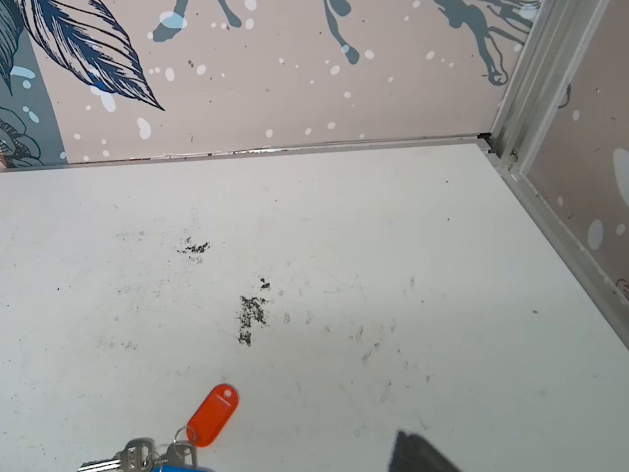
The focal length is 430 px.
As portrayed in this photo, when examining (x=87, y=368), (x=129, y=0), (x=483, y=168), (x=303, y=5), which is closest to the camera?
(x=87, y=368)

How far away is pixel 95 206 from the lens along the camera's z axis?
45.0 centimetres

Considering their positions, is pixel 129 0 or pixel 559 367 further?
pixel 129 0

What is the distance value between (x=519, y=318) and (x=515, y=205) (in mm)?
139

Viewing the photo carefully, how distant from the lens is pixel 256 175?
51.2 centimetres

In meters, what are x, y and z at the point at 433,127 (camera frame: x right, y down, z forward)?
(0.140, -0.132, 0.610)

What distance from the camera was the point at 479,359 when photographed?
1.279ft

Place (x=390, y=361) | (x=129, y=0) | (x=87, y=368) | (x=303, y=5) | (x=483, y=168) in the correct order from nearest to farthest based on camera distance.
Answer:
(x=87, y=368) → (x=390, y=361) → (x=129, y=0) → (x=303, y=5) → (x=483, y=168)

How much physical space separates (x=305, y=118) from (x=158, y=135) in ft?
0.629

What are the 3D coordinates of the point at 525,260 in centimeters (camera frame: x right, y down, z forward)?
(18.0, 1.9, 46.6)

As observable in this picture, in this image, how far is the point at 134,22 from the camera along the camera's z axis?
441mm

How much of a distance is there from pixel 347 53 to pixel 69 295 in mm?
394

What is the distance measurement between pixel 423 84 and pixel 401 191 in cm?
13.9

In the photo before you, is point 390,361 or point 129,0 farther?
point 129,0

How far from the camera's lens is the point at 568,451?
0.353 m

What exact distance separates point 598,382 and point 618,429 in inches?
1.24

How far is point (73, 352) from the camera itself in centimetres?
33.5

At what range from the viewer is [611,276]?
1.706ft

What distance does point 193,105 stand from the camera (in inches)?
20.52

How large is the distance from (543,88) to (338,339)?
37.4cm

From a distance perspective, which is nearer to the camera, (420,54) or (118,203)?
(118,203)

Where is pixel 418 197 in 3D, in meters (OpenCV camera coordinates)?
(0.102, -0.040, 0.512)

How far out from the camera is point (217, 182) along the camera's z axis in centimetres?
49.6
